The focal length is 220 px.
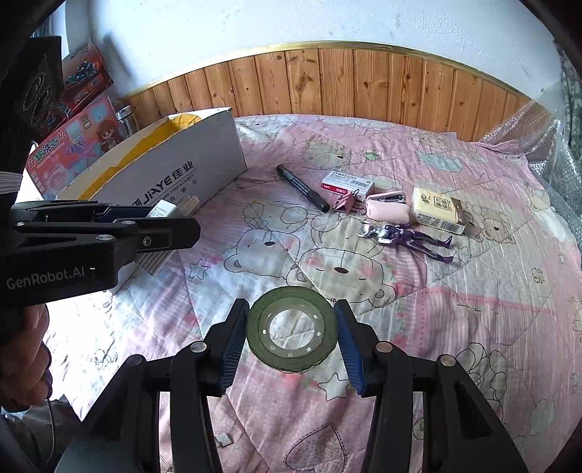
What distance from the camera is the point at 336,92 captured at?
49.7cm

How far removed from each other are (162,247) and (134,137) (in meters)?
0.42

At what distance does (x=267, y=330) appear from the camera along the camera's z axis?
0.366 ft

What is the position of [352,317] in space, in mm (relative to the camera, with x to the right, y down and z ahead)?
(29, 34, 101)

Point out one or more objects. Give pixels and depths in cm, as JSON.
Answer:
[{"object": "green tape roll", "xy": [291, 329], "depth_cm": 18.8}]

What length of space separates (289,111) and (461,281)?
0.62 meters

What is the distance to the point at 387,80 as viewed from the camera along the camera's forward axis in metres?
0.42

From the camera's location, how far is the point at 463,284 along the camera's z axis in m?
0.19

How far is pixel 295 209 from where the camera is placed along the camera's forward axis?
0.970 feet

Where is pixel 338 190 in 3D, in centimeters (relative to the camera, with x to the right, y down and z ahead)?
(6.6, -7.9, 30.3)

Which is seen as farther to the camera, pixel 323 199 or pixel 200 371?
pixel 323 199

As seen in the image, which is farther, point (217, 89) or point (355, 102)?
point (217, 89)

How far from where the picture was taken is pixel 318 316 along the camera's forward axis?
11.3 cm

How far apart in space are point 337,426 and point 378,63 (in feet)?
2.25

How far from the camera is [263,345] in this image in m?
0.10

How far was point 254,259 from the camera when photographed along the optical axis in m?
0.25

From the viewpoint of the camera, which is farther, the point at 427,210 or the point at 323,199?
the point at 323,199

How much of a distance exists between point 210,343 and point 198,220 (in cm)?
25.8
